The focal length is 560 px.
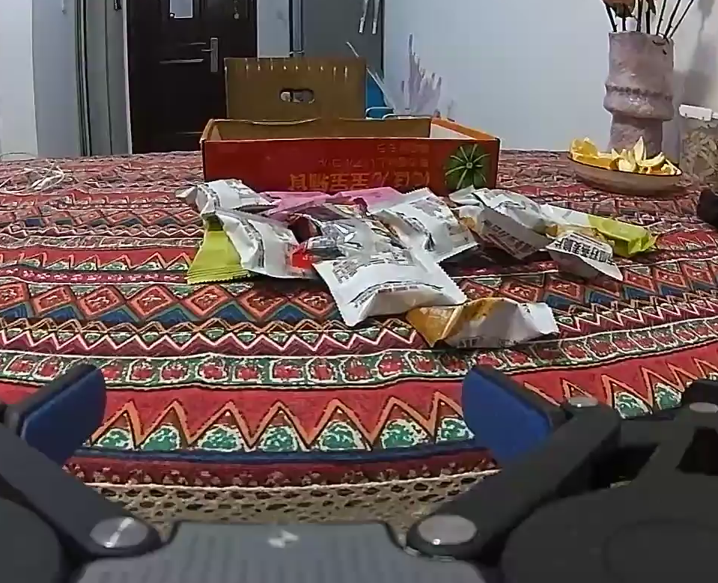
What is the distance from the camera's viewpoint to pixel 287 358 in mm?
287

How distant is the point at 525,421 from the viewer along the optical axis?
110mm

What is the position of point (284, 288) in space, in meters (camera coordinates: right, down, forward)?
(-0.050, -0.002, 0.370)

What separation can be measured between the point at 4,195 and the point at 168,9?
4.51 m

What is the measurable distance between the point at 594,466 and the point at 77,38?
156.49 inches

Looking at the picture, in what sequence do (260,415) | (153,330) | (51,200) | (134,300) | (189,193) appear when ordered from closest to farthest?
(260,415)
(153,330)
(134,300)
(189,193)
(51,200)

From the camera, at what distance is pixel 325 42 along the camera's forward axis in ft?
10.04

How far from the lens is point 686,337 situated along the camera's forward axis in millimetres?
310

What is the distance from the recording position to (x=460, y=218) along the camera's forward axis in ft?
1.39

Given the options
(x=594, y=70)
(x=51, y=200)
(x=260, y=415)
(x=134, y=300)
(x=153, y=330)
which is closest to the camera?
(x=260, y=415)

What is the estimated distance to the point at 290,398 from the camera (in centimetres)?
25.2

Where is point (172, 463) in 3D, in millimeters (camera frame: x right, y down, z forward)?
(-71, 69, 205)

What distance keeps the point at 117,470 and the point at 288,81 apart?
1394mm

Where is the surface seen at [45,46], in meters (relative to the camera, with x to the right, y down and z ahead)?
(-1.715, -1.342, 2.523)

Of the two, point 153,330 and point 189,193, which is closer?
point 153,330

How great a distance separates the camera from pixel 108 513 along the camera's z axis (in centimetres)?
6.1

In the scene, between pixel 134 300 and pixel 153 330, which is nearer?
pixel 153 330

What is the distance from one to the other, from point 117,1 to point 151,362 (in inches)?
189.75

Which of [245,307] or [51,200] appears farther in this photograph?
[51,200]

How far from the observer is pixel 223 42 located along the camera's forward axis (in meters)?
4.48

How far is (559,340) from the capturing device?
0.31 m

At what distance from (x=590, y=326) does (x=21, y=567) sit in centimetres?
33.1

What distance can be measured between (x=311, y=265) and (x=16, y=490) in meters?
0.30
